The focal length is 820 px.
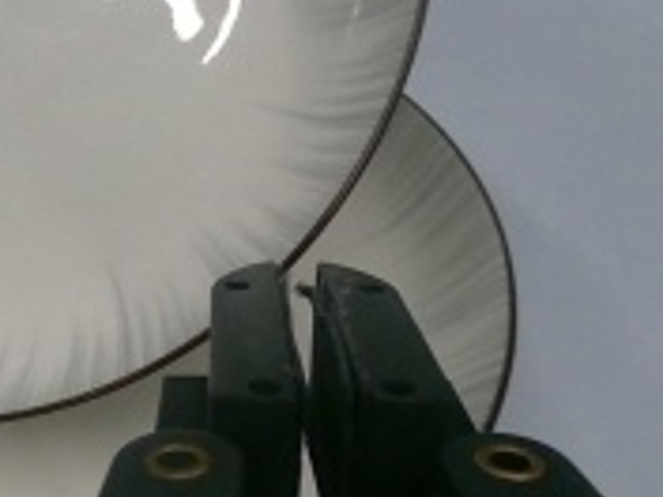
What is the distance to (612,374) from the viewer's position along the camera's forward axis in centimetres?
20.6

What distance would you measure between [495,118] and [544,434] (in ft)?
0.377

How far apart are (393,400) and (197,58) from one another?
120 mm

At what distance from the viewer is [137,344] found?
0.157 meters

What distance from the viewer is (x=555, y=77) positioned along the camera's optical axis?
0.290m

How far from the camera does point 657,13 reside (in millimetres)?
325

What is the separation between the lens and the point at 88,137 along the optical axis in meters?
0.174

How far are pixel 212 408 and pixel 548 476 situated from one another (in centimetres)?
3.1

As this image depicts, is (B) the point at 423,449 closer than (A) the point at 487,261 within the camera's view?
Yes

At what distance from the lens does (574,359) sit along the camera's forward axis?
0.207 m

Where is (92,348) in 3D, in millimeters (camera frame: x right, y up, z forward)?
(-48, -20, 158)

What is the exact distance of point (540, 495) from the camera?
6.6 centimetres

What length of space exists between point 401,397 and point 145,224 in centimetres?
10.4

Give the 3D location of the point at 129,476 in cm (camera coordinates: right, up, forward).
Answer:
(-1.7, -1.9, 6.7)

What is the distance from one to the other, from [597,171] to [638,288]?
0.046m

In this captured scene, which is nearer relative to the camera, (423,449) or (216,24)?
(423,449)

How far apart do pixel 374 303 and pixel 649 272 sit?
152 mm

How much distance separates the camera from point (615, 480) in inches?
7.30

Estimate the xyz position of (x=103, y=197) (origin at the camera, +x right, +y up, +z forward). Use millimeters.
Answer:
(-49, 11, 171)

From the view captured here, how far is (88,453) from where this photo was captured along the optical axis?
0.546 feet
